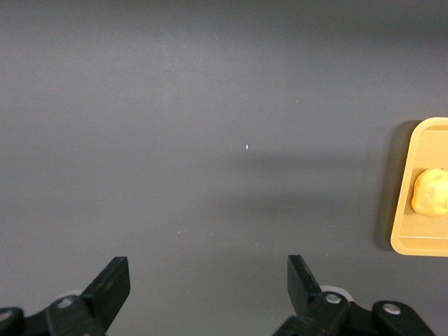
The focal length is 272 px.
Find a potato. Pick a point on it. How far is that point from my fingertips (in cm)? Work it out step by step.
Where the fingertips would meet: pixel (209, 273), depth ~ 16.4 cm
Potato: pixel (431, 192), depth ~ 47.5 cm
Ahead = object depth - fingertip depth = 47.5 - 16.4 = 31.1 cm
Right of the fingertips ~ 37.4 cm
Down from the fingertips ~ -2.4 cm
Distance = sqrt(ahead**2 + right**2 + down**2) = sqrt(31.1**2 + 37.4**2 + (-2.4)**2) = 48.7 cm
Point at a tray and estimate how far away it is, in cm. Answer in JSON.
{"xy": [406, 190], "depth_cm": 49.9}
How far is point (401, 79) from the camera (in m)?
0.47
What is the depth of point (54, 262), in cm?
57.4
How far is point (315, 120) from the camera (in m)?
0.49
